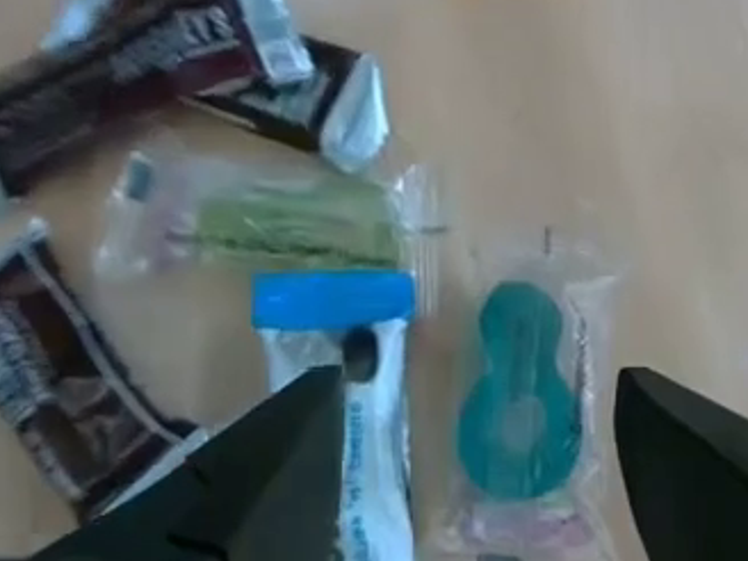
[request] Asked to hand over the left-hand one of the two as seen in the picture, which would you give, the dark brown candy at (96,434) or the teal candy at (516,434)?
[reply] the dark brown candy
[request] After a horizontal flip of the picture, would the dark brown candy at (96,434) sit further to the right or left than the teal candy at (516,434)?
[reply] right
